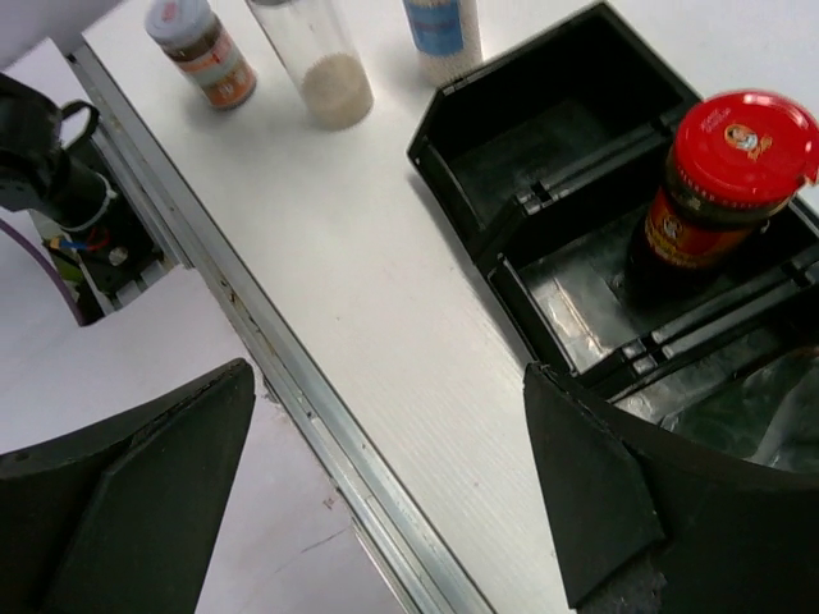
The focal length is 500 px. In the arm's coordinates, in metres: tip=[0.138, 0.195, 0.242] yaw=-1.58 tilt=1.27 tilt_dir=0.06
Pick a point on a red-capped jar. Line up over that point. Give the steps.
Red-capped jar: at (744, 154)
Spot straight below the gripper: (472, 452)
Error right in the image ≈ 0.155 m
Error up in the image ≈ 0.123 m
Image right, in the arm's axes = (cos(yaw), sin(yaw)) = (cos(-1.58), sin(-1.58)) = (-0.009, -1.000)
Image up, in the arm's axes = (-sin(yaw), cos(yaw)) = (1.000, -0.009)
Move = error right × image right + error up × image up = 0.155 × (-0.009, -1.000) + 0.123 × (1.000, -0.009) = (0.122, -0.156) m
Target = tip + move = (0.138, 0.195) + (0.122, -0.156) = (0.260, 0.039) m
Distance to move = √(0.122² + (-0.156)²) = 0.198 m
Lined up before moving (within 0.02 m)? 0.198 ≥ 0.02, so no
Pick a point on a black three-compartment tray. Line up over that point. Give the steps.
Black three-compartment tray: at (539, 152)
Spot straight below the gripper: (472, 452)
Error right in the image ≈ 0.069 m
Error up in the image ≈ 0.246 m
Image right, in the arm's axes = (cos(yaw), sin(yaw)) = (cos(-1.58), sin(-1.58)) = (-0.009, -1.000)
Image up, in the arm's axes = (-sin(yaw), cos(yaw)) = (1.000, -0.009)
Move = error right × image right + error up × image up = 0.069 × (-0.009, -1.000) + 0.246 × (1.000, -0.009) = (0.245, -0.071) m
Target = tip + move = (0.138, 0.195) + (0.245, -0.071) = (0.383, 0.124) m
Distance to move = √(0.245² + (-0.071)²) = 0.255 m
Lined up before moving (within 0.02 m)? 0.255 ≥ 0.02, so no
